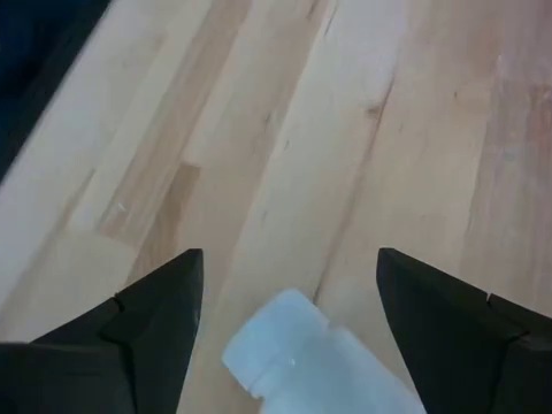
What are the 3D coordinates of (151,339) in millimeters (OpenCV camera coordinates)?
(-22, 24, 66)

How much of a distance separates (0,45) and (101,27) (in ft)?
1.96

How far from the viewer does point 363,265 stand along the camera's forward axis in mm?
154

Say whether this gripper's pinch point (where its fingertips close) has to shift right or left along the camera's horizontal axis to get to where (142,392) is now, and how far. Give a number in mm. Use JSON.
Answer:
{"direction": "left", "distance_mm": 30}

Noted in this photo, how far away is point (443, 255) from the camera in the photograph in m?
0.15

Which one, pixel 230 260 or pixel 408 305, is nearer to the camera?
pixel 408 305

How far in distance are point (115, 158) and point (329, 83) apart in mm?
117

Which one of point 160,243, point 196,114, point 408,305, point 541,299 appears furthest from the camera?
point 196,114

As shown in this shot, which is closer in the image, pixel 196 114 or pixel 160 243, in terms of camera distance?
pixel 160 243

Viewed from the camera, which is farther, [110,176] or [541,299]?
[110,176]

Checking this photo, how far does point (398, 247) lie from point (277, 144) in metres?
0.07

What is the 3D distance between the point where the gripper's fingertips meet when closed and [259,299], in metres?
0.05

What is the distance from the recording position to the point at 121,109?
0.20 metres

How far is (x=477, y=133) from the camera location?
16.8 cm

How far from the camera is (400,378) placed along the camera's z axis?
0.14 metres

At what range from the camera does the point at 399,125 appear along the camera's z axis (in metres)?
0.17

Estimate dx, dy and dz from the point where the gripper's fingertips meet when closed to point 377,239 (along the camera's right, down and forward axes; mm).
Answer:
(36, -4, 48)

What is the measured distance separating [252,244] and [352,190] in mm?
50

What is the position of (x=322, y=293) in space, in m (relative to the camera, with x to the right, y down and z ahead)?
(0.019, 0.035, 0.153)

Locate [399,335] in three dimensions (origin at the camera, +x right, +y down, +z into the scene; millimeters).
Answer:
(31, 32, 95)

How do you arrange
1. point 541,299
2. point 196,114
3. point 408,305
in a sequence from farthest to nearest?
point 196,114 > point 541,299 > point 408,305

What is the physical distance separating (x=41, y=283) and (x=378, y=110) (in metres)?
0.18

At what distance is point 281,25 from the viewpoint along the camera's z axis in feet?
0.68

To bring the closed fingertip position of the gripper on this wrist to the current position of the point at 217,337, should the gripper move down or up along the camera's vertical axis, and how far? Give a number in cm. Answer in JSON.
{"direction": "down", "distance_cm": 3.5}

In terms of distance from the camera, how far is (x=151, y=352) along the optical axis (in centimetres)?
6.6

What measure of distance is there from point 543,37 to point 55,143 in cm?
25.5

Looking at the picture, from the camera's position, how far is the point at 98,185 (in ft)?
0.62
